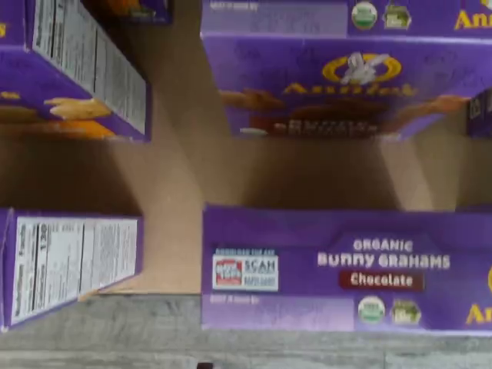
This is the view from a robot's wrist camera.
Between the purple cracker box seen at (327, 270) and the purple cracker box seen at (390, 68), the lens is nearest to the purple cracker box seen at (327, 270).
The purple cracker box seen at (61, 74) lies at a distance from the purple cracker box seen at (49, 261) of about 9 cm.
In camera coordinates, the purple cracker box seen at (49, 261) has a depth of 21 cm.
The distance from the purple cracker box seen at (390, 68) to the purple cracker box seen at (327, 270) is 10 cm.
